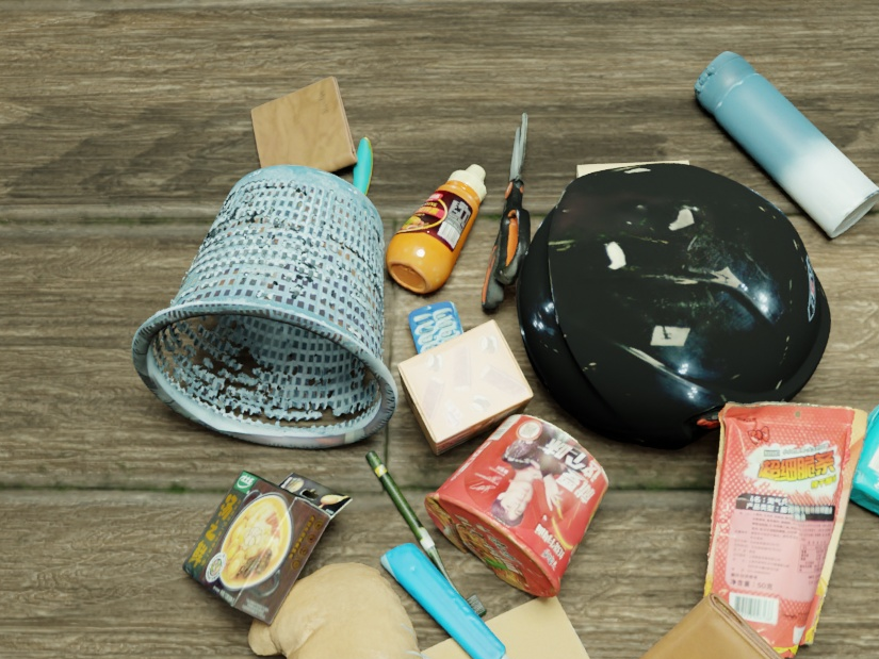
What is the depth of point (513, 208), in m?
0.971
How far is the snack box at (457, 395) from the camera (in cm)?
87.2
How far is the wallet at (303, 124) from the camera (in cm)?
102.4
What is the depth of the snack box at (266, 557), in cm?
85.1
